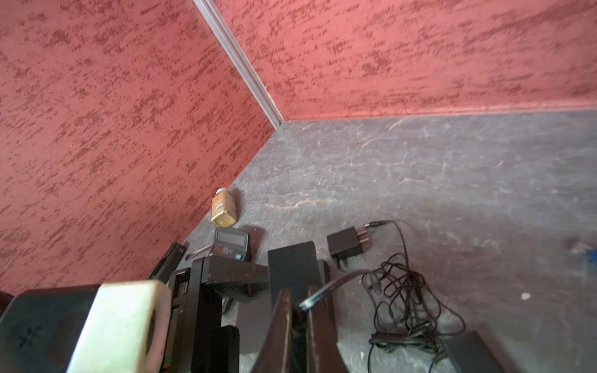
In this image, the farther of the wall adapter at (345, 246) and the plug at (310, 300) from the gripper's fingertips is the wall adapter.
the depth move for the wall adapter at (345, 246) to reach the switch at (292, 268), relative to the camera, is closer
